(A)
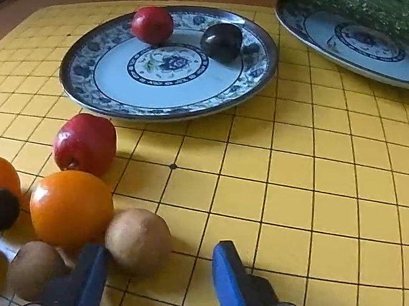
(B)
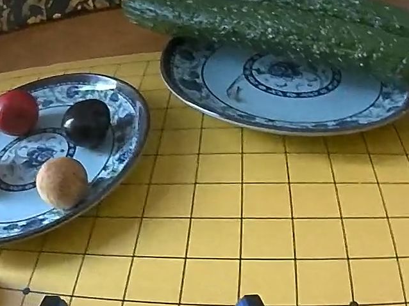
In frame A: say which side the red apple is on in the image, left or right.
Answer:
left
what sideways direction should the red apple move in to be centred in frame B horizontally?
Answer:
right
